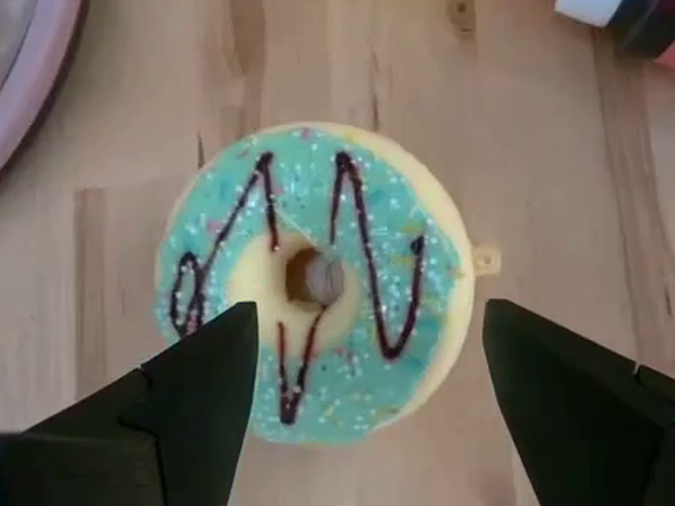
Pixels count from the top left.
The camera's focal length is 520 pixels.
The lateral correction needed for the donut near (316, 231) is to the left.
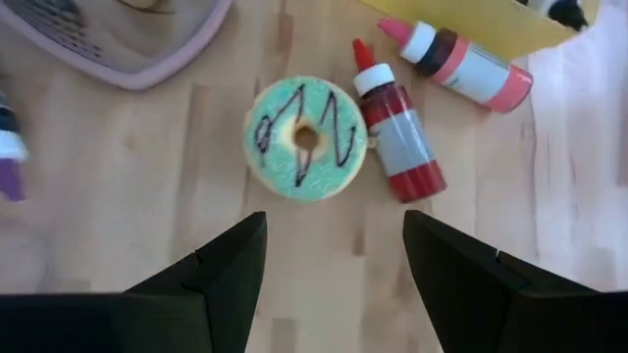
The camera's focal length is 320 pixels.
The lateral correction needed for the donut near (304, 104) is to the left.
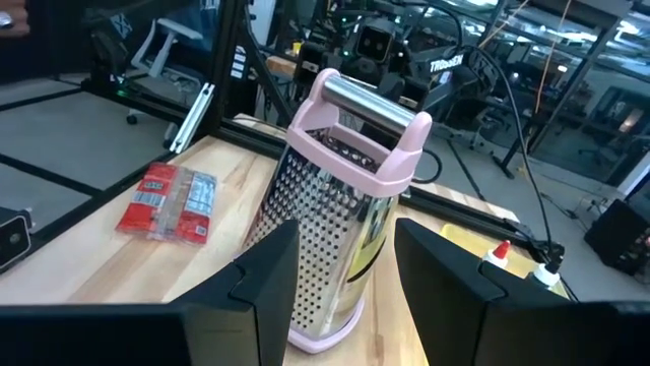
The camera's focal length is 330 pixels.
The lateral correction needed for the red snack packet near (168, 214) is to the left.
